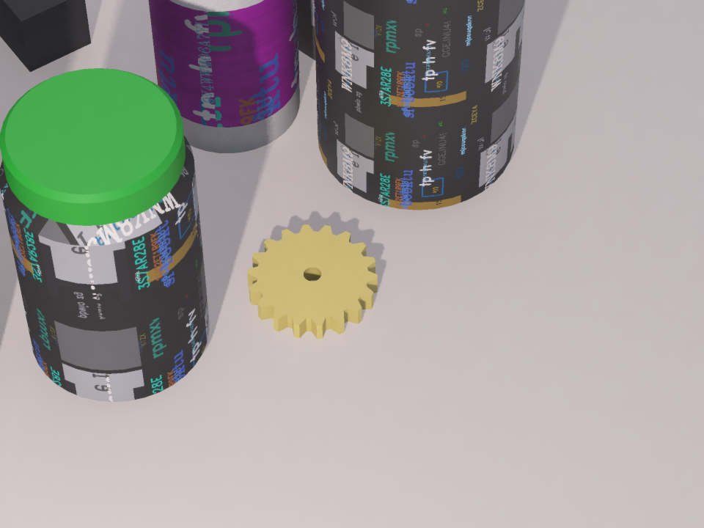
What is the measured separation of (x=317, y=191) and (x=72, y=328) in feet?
0.453

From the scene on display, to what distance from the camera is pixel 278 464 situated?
29.63 inches

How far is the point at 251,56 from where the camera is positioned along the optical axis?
2.645 feet

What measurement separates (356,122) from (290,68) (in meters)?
0.052

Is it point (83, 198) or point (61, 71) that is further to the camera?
point (61, 71)

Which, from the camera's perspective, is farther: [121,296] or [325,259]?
[325,259]

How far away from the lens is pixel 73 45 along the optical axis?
2.880ft

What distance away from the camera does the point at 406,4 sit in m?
0.735

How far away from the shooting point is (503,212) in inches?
32.47

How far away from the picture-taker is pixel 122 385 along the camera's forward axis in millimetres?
755

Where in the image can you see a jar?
(105,233)

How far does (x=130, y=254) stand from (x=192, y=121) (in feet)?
0.467

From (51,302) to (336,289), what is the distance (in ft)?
0.379

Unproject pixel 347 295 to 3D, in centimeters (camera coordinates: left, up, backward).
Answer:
(0.2, -1.2, -79.0)

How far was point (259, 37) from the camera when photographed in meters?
0.801

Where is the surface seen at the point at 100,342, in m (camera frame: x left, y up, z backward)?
(0.086, -0.027, -0.735)

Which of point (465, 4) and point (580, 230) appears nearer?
point (465, 4)

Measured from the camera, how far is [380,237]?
817 millimetres
